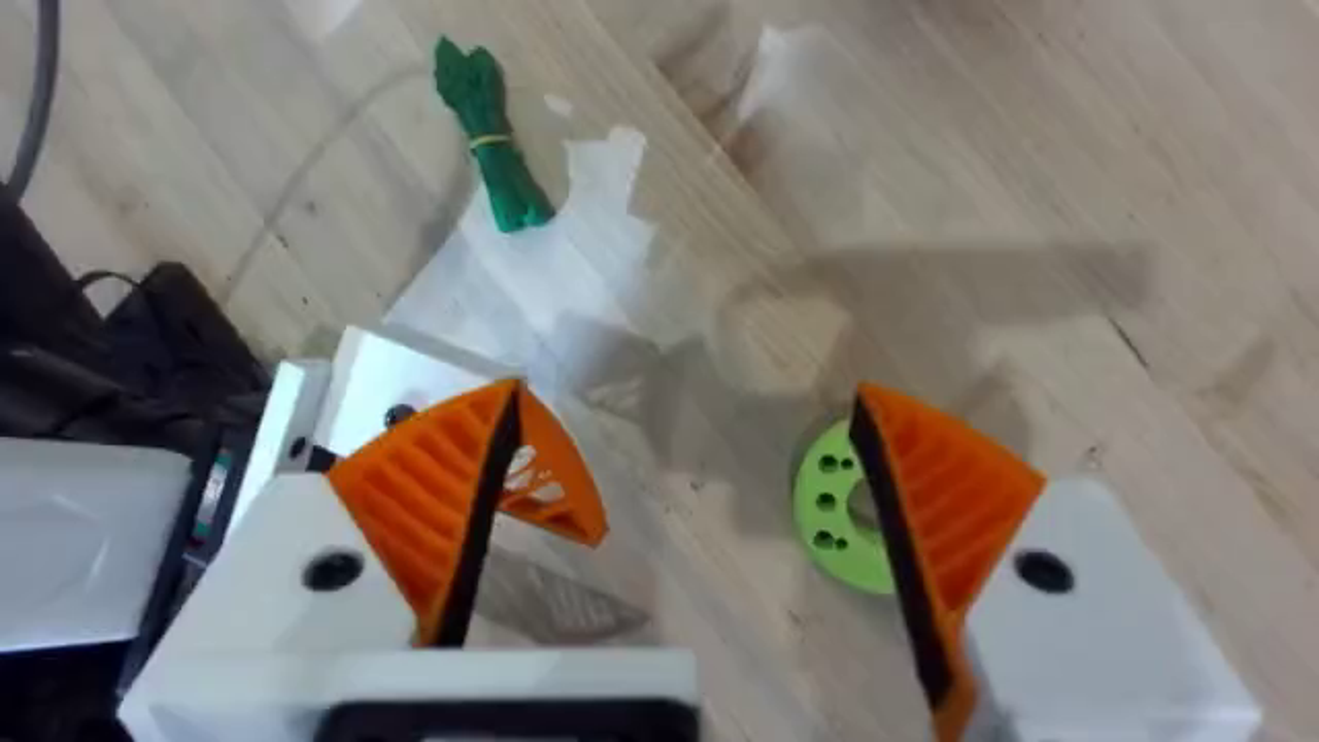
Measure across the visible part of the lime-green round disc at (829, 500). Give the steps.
Physical span ≈ 7.3 cm
Endpoints: (813, 443), (854, 586)
Span in the image = √((854 − 813)² + (586 − 443)²) = 149 px
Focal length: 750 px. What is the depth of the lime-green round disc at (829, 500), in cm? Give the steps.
Depth = focal length × physical span / span in the image = 750 × 7.3 / 149 = 36.7 cm
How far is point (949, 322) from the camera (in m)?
0.364
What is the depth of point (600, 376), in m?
0.405
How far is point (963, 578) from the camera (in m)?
0.118
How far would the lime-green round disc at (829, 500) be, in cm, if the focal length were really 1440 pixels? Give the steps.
Depth = focal length × physical span / span in the image = 1440 × 7.3 / 149 = 70.6 cm
